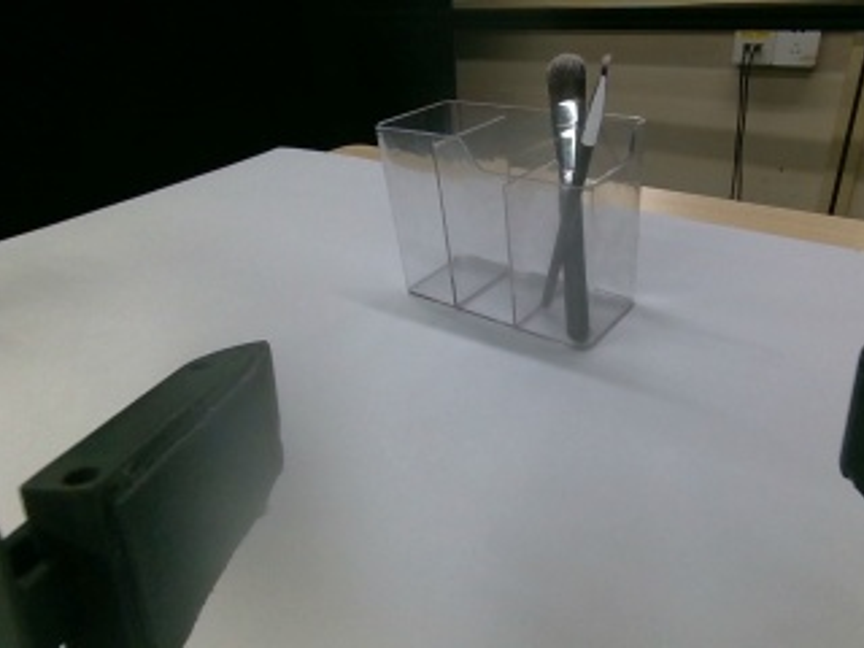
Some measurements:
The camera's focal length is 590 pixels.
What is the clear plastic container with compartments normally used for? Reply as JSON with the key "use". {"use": "holding and sorting small items"}
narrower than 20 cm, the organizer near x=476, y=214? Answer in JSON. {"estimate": true}
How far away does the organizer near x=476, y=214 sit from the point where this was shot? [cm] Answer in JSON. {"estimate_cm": 28.8}
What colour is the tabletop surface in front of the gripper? White
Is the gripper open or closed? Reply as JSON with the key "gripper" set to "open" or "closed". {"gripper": "open"}
